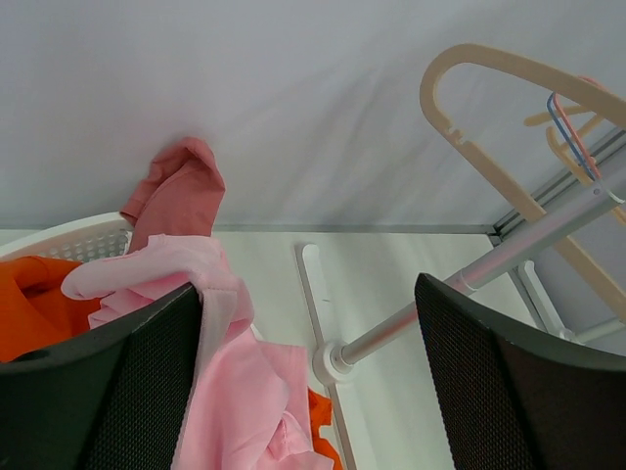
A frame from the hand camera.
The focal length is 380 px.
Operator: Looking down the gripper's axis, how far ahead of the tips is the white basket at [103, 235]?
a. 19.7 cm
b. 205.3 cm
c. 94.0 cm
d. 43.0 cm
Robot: a
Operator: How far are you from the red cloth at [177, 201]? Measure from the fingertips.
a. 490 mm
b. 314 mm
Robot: b
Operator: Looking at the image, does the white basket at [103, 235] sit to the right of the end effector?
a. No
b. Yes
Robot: a
